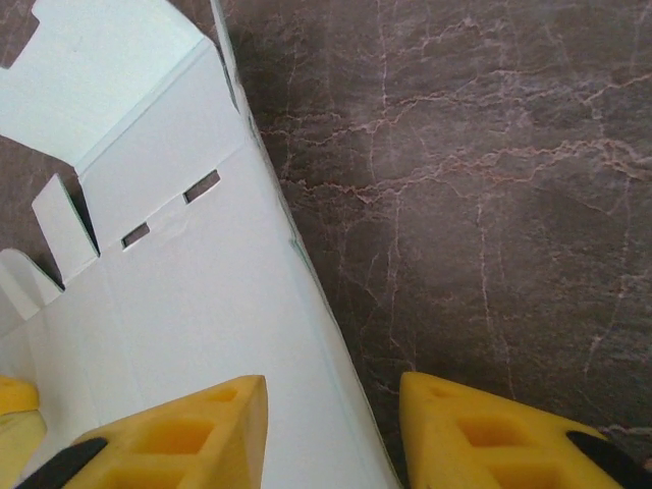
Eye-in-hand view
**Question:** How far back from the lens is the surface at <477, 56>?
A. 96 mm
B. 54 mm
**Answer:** A. 96 mm

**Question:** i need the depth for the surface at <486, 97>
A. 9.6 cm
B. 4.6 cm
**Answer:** A. 9.6 cm

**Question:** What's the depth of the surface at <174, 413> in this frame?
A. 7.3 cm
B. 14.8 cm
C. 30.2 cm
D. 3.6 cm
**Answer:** A. 7.3 cm

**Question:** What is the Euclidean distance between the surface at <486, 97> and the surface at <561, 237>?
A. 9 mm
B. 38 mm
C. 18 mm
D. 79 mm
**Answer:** B. 38 mm

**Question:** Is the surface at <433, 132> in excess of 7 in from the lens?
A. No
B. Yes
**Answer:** A. No

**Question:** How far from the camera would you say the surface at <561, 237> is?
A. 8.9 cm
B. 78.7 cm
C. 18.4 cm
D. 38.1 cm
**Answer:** A. 8.9 cm

